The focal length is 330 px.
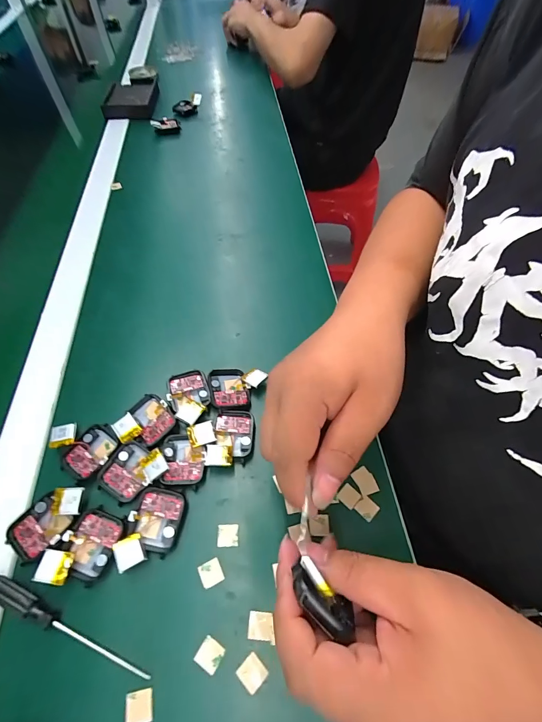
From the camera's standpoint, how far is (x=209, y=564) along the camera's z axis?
0.250m

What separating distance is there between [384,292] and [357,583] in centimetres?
18.5

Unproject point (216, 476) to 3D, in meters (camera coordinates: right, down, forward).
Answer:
(-0.047, 0.100, 0.288)

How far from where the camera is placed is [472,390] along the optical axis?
0.232m

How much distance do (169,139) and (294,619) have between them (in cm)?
72.2

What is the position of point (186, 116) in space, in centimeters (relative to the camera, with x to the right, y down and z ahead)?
(-16.8, -48.7, 66.5)

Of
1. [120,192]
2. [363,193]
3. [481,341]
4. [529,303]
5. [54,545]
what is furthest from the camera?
[363,193]

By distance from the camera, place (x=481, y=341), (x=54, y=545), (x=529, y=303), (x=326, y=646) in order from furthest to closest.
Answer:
(x=54, y=545)
(x=481, y=341)
(x=529, y=303)
(x=326, y=646)

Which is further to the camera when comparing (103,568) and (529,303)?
(103,568)

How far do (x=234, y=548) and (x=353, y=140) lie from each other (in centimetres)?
107.0

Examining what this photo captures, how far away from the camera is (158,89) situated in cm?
73.1

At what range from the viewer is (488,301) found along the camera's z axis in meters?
0.203

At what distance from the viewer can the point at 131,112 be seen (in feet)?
2.141

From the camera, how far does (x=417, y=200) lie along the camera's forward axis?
32.3 centimetres

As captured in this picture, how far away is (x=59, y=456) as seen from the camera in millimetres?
283

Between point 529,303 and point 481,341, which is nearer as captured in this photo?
point 529,303

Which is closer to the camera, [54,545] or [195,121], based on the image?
[54,545]

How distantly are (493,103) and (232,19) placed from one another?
0.958 metres

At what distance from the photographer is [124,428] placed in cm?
29.1

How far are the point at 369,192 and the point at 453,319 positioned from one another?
3.348 ft

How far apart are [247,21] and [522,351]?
101.8 centimetres

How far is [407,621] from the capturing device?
0.161m

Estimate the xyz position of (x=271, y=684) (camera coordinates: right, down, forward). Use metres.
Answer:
(0.001, 0.208, 0.215)
